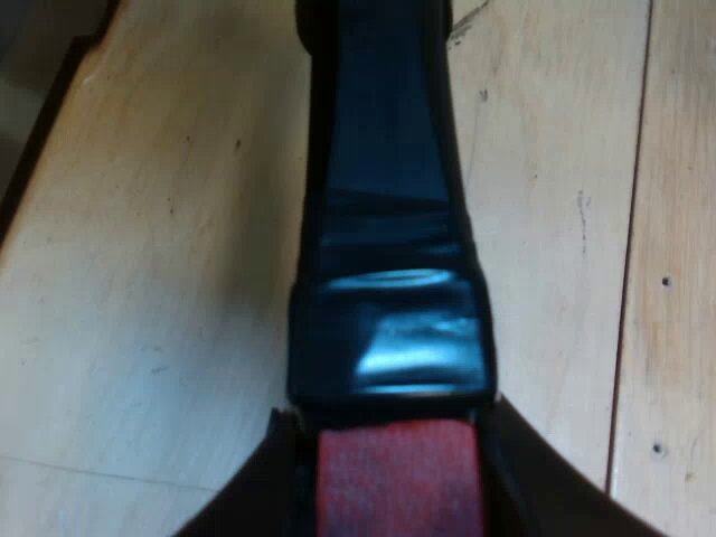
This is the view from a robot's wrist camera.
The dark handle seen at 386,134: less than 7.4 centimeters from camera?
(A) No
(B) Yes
(A) No
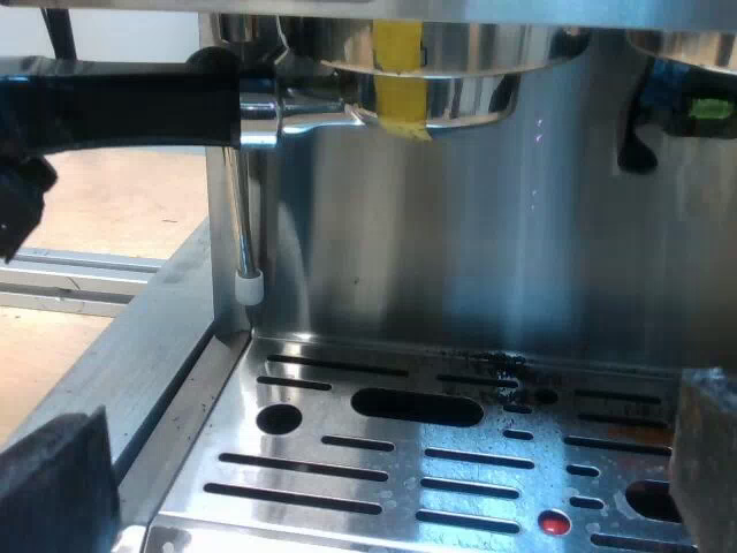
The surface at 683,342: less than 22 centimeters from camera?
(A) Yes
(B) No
(B) No
